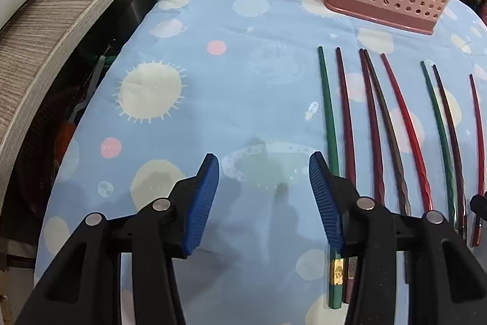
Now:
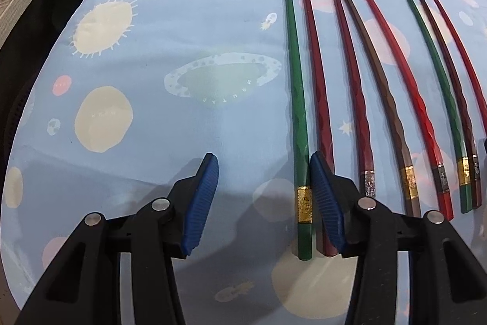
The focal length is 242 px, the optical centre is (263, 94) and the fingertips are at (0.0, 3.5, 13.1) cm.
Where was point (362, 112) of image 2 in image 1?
[381, 198]
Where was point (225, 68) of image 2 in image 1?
[275, 157]
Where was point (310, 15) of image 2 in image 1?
[346, 105]
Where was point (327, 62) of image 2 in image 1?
[358, 154]
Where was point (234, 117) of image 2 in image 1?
[281, 200]
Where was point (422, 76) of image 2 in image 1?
[431, 162]
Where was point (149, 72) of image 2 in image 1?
[204, 151]
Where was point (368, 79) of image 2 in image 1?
[388, 168]
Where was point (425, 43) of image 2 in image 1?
[437, 128]
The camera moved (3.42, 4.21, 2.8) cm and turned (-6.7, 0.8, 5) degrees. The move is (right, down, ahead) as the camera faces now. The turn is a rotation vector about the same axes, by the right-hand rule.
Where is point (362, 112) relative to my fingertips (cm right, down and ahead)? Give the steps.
Same point in image 1: (381, 198)
Lens distortion: too large to triangulate
Estimated depth ≈ 14.2 cm
Right of the camera ≈ 6.2 cm
Down from the camera ≈ 1.1 cm
From the fingertips = (right, down, depth) - fingertips = (6.2, 1.1, 14.2) - (0.0, 3.5, 13.1) = (6.2, -2.4, 1.1) cm
Between the fingers? no
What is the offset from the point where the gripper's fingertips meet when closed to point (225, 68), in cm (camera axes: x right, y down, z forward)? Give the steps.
Same point in image 1: (275, 157)
Lens distortion: small
Without the rotation = (275, 157) rotated by (6.7, -0.8, -5) degrees = (275, 126)
Parallax in y = 126 - 68 = 58 px
Pixels from centre = 126 - 94 = 32 px
Depth = (focal length * move down - pixels from centre * move ahead) / parallax = (242 * 4.21 - 32 * 2.8) / 58 = (1018.82 - 89.6) / 58 = 929.22 / 58 = 16.0 cm
Right of the camera = (x - centre x) * depth / focal length = (225 - 263) * 16.0 / 242 = -2.5 cm
Down from the camera = (y - centre y) * depth / focal length = (68 - 94) * 16.0 / 242 = -1.7 cm
From the fingertips = (right, down, depth) - fingertips = (-2.5, -1.7, 16.0) - (0.0, 3.5, 13.1) = (-2.5, -5.2, 2.9) cm
Between the fingers? no
